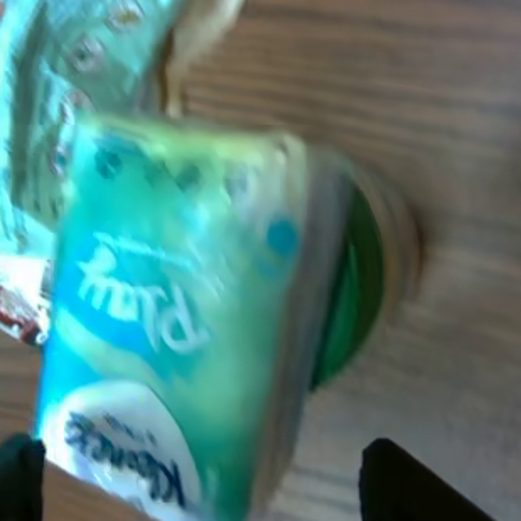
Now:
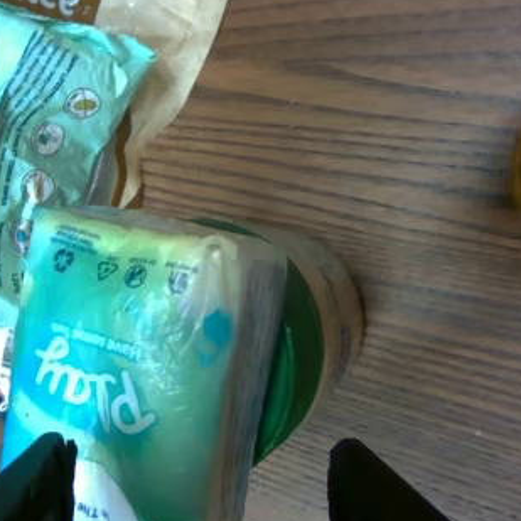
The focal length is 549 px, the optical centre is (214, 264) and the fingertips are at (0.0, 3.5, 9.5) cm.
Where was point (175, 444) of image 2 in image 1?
[230, 363]
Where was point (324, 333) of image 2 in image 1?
[384, 262]
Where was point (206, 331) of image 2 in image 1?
[268, 238]
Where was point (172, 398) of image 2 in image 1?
[228, 313]
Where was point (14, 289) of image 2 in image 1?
[52, 214]
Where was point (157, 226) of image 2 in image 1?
[213, 126]
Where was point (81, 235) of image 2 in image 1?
[129, 136]
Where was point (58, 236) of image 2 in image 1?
[103, 138]
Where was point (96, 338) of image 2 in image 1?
[145, 247]
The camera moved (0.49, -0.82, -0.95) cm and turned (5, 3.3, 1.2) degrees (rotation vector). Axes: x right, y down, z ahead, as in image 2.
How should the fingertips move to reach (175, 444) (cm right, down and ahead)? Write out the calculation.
Same point in image 1: (230, 363)
Lens distortion: small
With the camera's turn undone = (230, 363) rotated by (-5, -3.3, -1.2) degrees = (201, 413)
Shift in y = 413 − 444 = -31 px
Pixels from centre = 413 − 264 = 149 px
Depth = (focal length × move down − pixels from centre × move ahead) ÷ shift = (549 × (-0.82) − 149 × (-0.95)) ÷ (-31) = (-450.18 − (-141.55)) ÷ (-31) = -308.63 ÷ (-31) = 10.0 cm
Right of the camera = (x − centre x) × depth ÷ focal length = (175 − 214) × 10.0 ÷ 549 = -0.7 cm
Down from the camera = (y − centre y) × depth ÷ focal length = (444 − 264) × 10.0 ÷ 549 = 3.3 cm
Offset = (right, down, depth) − fingertips = (-0.7, 3.3, 10.0) − (0.0, 3.5, 9.5) = (-0.7, -0.2, 0.5) cm
Would the fingertips close on that exact spot? yes
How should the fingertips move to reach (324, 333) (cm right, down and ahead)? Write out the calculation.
Same point in image 1: (384, 262)
Lens distortion: small
With the camera's turn undone = (384, 262) rotated by (-5, -3.3, -1.2) degrees = (351, 306)
Shift in x = 351 − 324 = 27 px
Pixels from centre = 351 − 214 = 137 px
Depth = (focal length × move right − pixels from centre × move ahead) ÷ shift = (549 × 0.49 − 137 × (-0.95)) ÷ 27 = (269.01 − (-130.15)) ÷ 27 = 399.16 ÷ 27 = 14.8 cm
Right of the camera = (x − centre x) × depth ÷ focal length = (324 − 214) × 14.8 ÷ 549 = 3.0 cm
Down from the camera = (y − centre y) × depth ÷ focal length = (333 − 264) × 14.8 ÷ 549 = 1.9 cm
Offset = (right, down, depth) − fingertips = (3.0, 1.9, 14.8) − (0.0, 3.5, 9.5) = (3.0, -1.6, 5.3) cm
Would the fingertips close on that exact spot? no
